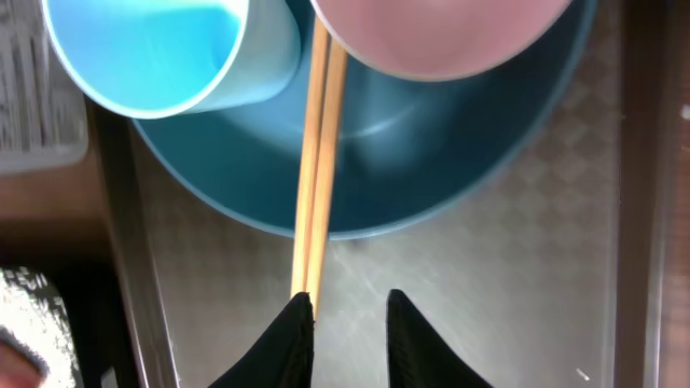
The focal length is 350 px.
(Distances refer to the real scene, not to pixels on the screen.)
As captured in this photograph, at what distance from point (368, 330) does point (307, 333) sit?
0.454 feet

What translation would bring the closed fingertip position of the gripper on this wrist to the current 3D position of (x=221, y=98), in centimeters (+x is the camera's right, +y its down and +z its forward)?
(-4.4, -6.9, 3.3)

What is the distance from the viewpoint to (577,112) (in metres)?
0.167

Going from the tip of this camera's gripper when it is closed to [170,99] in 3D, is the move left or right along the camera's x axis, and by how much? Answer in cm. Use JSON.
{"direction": "left", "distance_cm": 6.9}

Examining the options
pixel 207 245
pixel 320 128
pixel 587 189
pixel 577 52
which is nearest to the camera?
pixel 577 52

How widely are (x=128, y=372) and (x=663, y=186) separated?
1.126 ft

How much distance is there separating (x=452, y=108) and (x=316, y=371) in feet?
0.586

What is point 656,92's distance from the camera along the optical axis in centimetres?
15.7

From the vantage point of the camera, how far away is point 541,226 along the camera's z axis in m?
0.180

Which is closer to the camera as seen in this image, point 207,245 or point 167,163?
point 167,163

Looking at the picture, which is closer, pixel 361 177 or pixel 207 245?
pixel 361 177

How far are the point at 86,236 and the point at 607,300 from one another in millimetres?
326

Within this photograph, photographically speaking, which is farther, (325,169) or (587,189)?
(587,189)

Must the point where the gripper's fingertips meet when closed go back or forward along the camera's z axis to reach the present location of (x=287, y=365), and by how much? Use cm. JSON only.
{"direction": "back", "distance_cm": 3.4}

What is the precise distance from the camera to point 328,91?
0.150 metres

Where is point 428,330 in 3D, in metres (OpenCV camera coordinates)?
(0.017, 0.028, 0.070)

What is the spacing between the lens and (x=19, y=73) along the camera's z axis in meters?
0.183

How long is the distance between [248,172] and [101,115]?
108 mm

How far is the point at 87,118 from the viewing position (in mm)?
209

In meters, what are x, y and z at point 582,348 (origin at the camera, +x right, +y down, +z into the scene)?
(0.129, 0.084, 0.186)

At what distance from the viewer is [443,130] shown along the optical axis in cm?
16.7

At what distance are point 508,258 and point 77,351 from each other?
0.858 feet

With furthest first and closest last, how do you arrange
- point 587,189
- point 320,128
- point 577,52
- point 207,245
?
point 207,245 > point 587,189 > point 320,128 > point 577,52

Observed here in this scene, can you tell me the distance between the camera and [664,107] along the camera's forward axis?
157mm

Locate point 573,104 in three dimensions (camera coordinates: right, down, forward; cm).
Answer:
(11.1, -4.3, 16.7)

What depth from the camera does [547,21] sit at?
0.288 feet

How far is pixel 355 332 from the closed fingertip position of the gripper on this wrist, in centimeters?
12.9
